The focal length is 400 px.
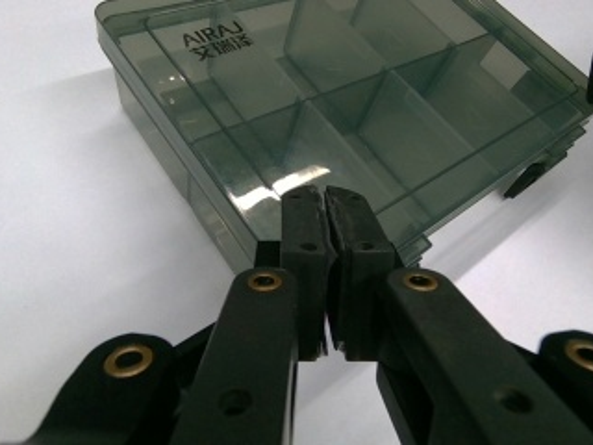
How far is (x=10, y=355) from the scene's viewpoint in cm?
12.4

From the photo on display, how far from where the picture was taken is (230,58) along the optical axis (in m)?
0.151

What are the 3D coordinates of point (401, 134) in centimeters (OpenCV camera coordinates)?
(4.8, -4.0, 18.4)

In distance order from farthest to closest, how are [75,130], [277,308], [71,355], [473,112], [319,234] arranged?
[473,112], [75,130], [71,355], [319,234], [277,308]

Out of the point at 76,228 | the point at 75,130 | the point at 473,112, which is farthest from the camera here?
the point at 473,112

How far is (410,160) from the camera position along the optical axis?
7.33 inches

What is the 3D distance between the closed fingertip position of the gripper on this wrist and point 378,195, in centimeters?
3.3

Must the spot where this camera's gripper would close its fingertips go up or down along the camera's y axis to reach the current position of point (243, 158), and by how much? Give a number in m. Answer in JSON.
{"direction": "up", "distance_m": 0.024}

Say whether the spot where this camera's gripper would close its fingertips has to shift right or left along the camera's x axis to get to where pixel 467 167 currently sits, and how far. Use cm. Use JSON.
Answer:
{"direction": "right", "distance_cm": 5.3}

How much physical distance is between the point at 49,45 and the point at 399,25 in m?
0.177

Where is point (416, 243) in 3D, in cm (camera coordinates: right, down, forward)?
(3.8, 0.7, 12.9)

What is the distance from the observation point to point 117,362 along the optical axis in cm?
6.1

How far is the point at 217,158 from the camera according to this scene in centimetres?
13.0

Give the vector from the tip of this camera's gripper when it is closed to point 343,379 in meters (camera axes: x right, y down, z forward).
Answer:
(0.008, 0.055, 0.033)

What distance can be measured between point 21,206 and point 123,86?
0.200 ft

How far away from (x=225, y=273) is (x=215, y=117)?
2.29 inches

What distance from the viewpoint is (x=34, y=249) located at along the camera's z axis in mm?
142

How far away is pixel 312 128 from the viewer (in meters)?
0.154

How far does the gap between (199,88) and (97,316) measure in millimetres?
86

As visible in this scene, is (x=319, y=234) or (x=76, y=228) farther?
(x=76, y=228)

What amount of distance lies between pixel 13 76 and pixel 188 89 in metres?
0.098

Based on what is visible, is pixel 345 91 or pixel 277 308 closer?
pixel 277 308

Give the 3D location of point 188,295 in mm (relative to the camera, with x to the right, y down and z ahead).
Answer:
(-40, 27, 147)

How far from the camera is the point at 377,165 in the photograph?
20.0 cm

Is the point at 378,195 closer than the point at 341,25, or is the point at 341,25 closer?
the point at 378,195

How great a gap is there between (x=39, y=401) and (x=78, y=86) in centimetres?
13.4

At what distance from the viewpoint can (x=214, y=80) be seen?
0.143m
